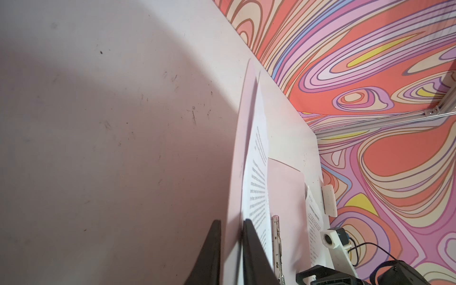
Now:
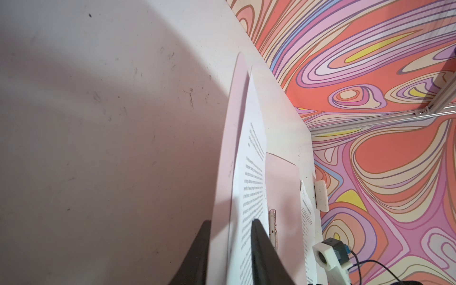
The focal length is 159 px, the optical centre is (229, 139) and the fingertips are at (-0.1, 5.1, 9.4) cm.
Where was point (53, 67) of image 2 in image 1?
[69, 103]
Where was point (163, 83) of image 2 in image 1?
[168, 105]
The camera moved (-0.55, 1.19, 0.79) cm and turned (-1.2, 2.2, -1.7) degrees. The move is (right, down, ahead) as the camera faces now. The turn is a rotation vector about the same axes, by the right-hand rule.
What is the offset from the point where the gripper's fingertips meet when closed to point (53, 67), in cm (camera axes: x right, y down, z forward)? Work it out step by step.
In image 1: (69, 103)
Lens distortion: small, but non-square pixels can throw off triangulation
Estimated depth ≈ 9.3 cm
Right of the camera ≈ -10.4 cm
Down from the camera ≈ -4.0 cm
Offset = (right, down, depth) - fingertips = (-10.4, -4.0, 9.3) - (-0.1, 5.1, 9.4) = (-10.3, -9.1, -0.1) cm
Between the fingers? no
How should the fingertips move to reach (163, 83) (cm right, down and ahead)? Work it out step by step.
In image 1: (168, 105)
Lens distortion: small, but non-square pixels can throw off triangulation
Estimated depth ≈ 15.3 cm
Right of the camera ≈ -6.3 cm
Down from the camera ≈ -5.1 cm
Offset = (right, down, depth) - fingertips = (-6.3, -5.1, 15.3) - (-0.1, 5.1, 9.4) = (-6.2, -10.2, 5.9) cm
Between the fingers? no
